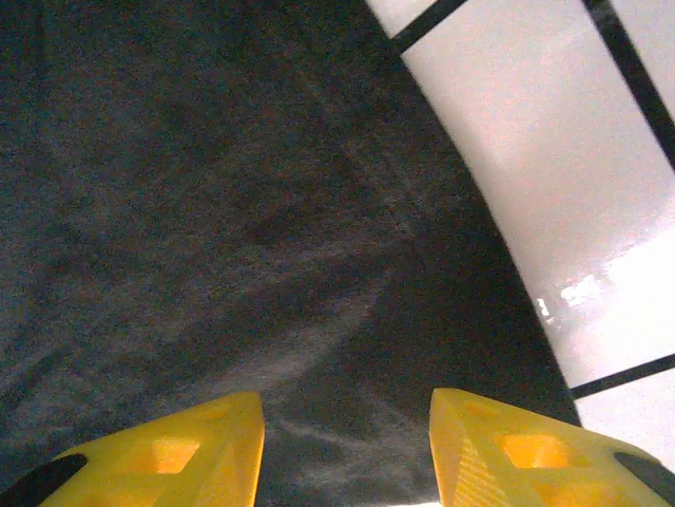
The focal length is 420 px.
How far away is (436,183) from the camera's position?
100 mm

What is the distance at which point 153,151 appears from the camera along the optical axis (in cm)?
11.7

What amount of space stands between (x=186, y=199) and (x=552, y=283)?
0.332 ft

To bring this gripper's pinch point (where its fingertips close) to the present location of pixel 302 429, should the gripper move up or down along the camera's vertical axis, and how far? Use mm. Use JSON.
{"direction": "down", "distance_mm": 25}

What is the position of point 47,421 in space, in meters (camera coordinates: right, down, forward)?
(-0.128, 0.073, 0.183)

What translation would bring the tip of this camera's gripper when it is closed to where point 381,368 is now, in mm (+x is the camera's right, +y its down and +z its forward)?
(11, -1, 32)

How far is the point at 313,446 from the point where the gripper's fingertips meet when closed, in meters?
0.061

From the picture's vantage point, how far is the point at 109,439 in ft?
0.226

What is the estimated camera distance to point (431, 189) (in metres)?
0.101

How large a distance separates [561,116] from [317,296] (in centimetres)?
7.5

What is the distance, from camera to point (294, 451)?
0.481 feet

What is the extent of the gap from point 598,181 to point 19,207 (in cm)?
17.1

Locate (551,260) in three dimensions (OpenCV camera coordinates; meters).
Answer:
(0.052, 0.001, 0.101)

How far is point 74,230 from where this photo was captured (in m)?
0.136

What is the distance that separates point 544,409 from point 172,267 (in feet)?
0.386

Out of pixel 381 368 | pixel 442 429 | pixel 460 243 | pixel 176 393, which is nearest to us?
pixel 442 429

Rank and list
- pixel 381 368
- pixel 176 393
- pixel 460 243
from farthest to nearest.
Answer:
pixel 176 393 → pixel 381 368 → pixel 460 243

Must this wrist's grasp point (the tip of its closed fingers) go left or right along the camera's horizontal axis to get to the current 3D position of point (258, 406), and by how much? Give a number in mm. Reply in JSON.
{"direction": "left", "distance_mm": 19}

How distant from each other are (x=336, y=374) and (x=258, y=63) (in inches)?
3.55

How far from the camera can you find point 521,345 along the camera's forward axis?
0.110 meters

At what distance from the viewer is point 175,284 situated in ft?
0.438

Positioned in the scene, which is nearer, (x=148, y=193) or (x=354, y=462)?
(x=148, y=193)

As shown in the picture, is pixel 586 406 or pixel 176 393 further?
pixel 176 393

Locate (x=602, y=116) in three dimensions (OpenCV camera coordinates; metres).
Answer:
(0.056, -0.030, 0.086)

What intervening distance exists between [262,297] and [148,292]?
4.2 centimetres

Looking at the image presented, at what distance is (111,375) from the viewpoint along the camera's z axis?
0.160 meters
